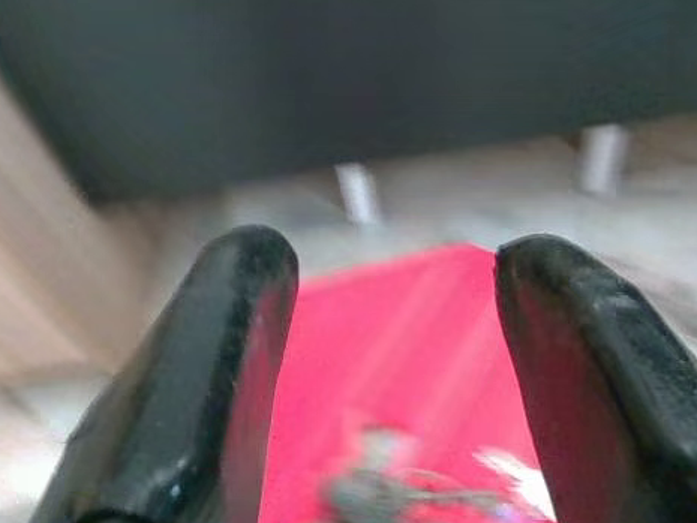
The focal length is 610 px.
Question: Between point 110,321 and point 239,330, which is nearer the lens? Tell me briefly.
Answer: I'd say point 239,330.

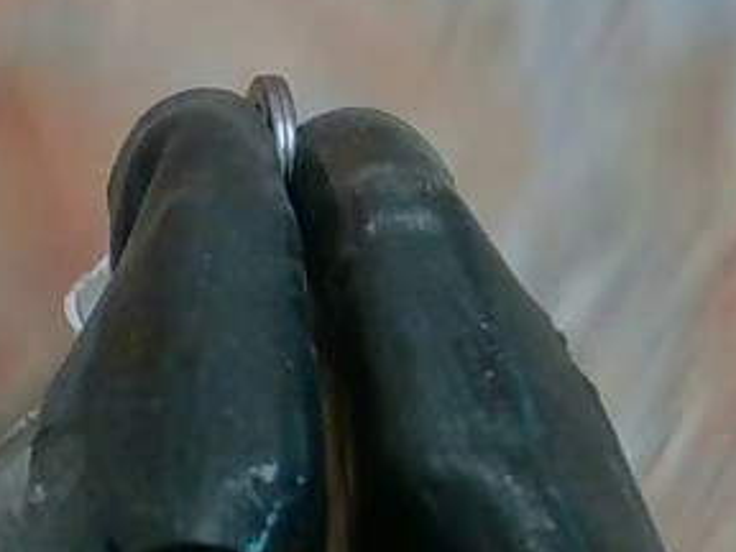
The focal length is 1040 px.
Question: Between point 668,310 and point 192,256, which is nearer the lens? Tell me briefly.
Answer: I'd say point 192,256.

